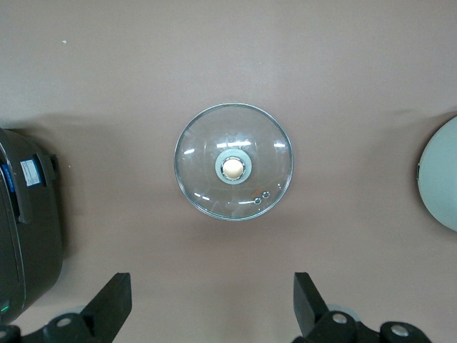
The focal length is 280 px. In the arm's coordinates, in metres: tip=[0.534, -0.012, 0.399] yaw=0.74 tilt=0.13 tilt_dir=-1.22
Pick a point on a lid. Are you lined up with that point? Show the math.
Lid: at (233, 163)
Going straight down, the gripper lands at: (234, 168)
Offset right in the picture ≈ -0.002 m
Offset up in the picture ≈ 0.007 m
Picture right, in the arm's axes = (cos(yaw), sin(yaw)) = (cos(0.74), sin(0.74)) = (0.738, 0.674)
Picture up, in the arm's axes = (-sin(yaw), cos(yaw)) = (-0.674, 0.738)
Move = offset right × picture right + offset up × picture up = -0.002 × (0.738, 0.674) + 0.007 × (-0.674, 0.738) = (-0.006, 0.004) m
Goal = tip + move = (0.534, -0.012) + (-0.006, 0.004) = (0.528, -0.008) m
Distance to move = √((-0.006)² + 0.004²) = 0.007 m
Lined up (within 0.02 m)? 0.007 < 0.02, so yes
